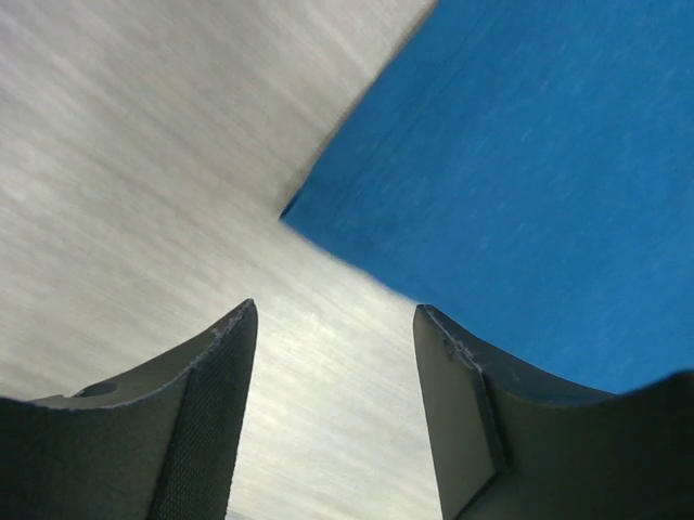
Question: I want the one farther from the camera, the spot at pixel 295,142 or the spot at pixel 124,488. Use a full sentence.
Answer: Between the spot at pixel 295,142 and the spot at pixel 124,488, the greater distance from the camera belongs to the spot at pixel 295,142.

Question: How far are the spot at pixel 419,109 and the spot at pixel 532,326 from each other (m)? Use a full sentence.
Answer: The spot at pixel 419,109 and the spot at pixel 532,326 sit about 0.143 meters from each other.

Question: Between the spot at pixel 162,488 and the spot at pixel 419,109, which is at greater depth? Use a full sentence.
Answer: Checking the spot at pixel 162,488 against the spot at pixel 419,109, the farther from the camera turns out to be the spot at pixel 419,109.

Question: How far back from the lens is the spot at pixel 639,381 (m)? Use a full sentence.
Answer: The spot at pixel 639,381 sits 0.286 meters from the camera.

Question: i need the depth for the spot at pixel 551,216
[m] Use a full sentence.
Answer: The distance from the camera to the spot at pixel 551,216 comes out to 0.224 meters.

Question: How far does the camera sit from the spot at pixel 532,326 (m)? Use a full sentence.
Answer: The spot at pixel 532,326 sits 0.248 meters from the camera.

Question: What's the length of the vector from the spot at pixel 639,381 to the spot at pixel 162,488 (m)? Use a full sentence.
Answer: The spot at pixel 639,381 and the spot at pixel 162,488 are 0.318 meters apart.

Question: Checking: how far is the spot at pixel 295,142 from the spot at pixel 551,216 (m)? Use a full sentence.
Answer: The estimated distance from the spot at pixel 551,216 to the spot at pixel 295,142 is 0.139 meters.

